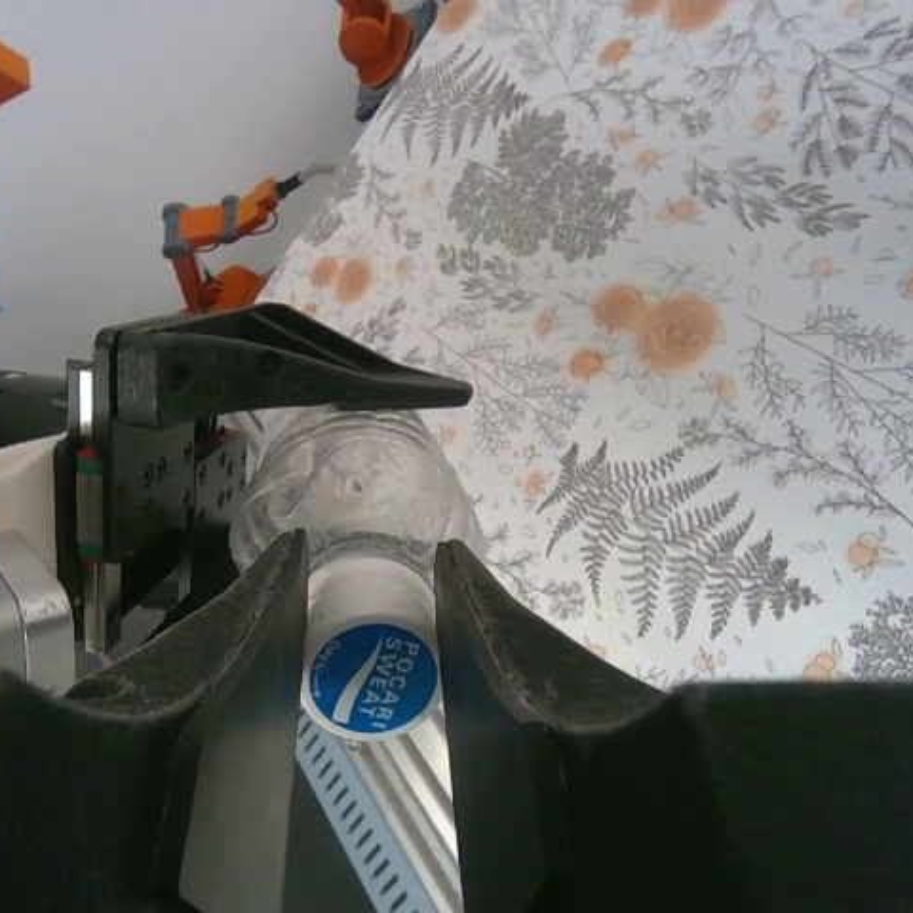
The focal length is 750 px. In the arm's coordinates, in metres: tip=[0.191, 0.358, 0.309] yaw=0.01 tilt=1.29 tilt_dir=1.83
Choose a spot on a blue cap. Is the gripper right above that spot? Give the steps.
Blue cap: pixel (368, 681)
Going straight down, the gripper lands at: (371, 549)
Gap right in the picture: about 0.004 m
Gap up in the picture: about -0.026 m
Picture right, in the arm's axes = (cos(yaw), sin(yaw)) = (cos(0.01), sin(0.01)) = (1.000, 0.010)
Picture up, in the arm's axes = (-sin(yaw), cos(yaw)) = (-0.010, 1.000)
Move = gap right * picture right + gap up * picture up = 0.004 * (1.000, 0.010) + (-0.026) * (-0.010, 1.000) = (0.004, -0.026) m
Goal = tip + move = (0.191, 0.358) + (0.004, -0.026) = (0.195, 0.332) m
Distance to move = sqrt(0.004^2 + (-0.026)^2) = 0.026 m
Lined up (within 0.02 m)? 0.026 >= 0.02, so no
